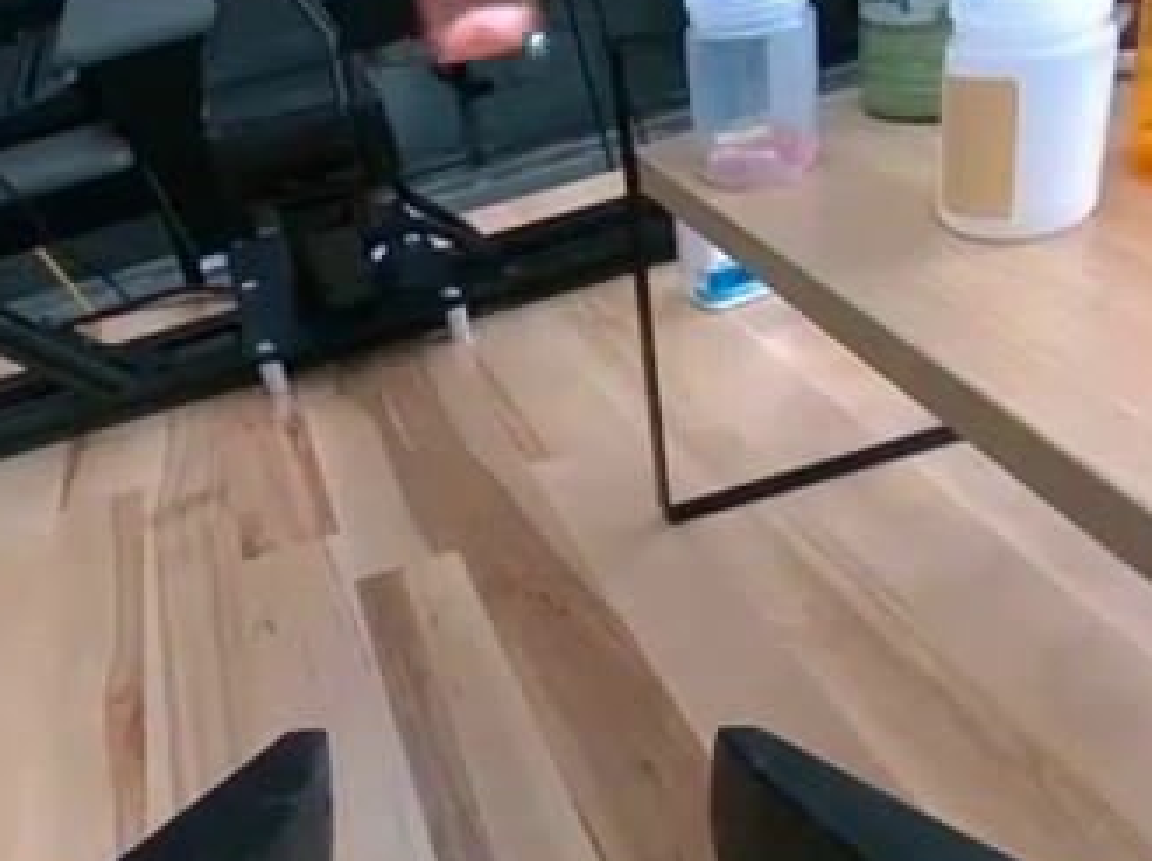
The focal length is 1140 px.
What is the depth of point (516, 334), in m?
0.63
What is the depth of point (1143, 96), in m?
0.26
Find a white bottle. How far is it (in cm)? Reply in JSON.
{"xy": [1027, 89], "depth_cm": 23.7}
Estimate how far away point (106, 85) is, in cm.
94.4
